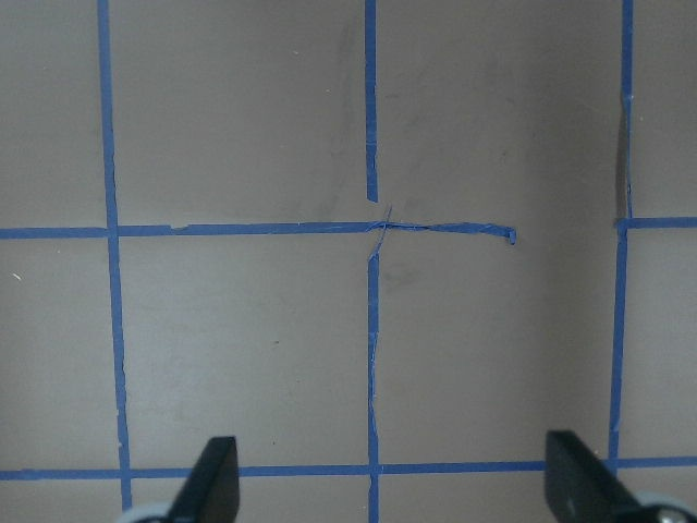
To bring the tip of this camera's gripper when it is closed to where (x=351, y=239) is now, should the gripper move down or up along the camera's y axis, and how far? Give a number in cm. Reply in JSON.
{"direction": "up", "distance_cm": 7.8}

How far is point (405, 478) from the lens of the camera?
506 mm

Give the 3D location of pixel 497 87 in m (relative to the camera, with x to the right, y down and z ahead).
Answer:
(0.132, -0.158, 0.468)

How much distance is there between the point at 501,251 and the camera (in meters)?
0.484

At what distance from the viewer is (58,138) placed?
1.530 ft

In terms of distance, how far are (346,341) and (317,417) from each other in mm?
82

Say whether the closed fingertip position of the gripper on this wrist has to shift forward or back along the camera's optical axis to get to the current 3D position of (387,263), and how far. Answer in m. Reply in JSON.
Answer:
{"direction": "forward", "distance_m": 0.324}

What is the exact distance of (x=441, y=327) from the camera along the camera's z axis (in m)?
0.491

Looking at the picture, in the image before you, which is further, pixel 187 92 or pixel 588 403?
pixel 588 403

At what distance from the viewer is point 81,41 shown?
0.457 meters

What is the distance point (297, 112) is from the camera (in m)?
0.468

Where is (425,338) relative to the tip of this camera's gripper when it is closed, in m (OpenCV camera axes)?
(0.058, 0.018, 0.332)

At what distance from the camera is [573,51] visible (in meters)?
0.465

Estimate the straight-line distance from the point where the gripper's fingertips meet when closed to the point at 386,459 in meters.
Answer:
0.372

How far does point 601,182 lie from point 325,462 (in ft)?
1.256

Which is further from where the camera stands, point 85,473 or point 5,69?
point 85,473

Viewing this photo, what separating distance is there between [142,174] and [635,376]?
0.517 meters

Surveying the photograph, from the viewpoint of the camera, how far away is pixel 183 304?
0.485 m

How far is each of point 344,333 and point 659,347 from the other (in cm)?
31.1

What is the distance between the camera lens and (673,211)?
0.481m

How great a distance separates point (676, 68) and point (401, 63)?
0.258 meters

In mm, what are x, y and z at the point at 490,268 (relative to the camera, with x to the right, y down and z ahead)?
(131, 10, 485)

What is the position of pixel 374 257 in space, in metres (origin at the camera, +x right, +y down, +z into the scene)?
(0.018, 0.000, 0.483)

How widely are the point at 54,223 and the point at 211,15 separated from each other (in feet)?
0.799

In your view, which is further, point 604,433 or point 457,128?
point 604,433
